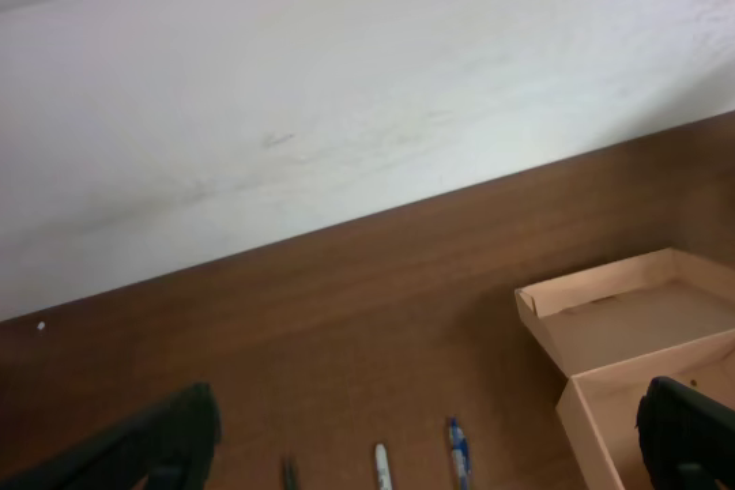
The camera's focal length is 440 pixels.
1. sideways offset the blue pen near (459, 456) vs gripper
1 inch right
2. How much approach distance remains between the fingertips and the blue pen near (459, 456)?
9 inches
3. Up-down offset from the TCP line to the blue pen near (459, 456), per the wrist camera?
13 inches down
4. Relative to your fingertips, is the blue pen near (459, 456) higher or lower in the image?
lower
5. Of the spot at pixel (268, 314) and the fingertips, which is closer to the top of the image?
the spot at pixel (268, 314)
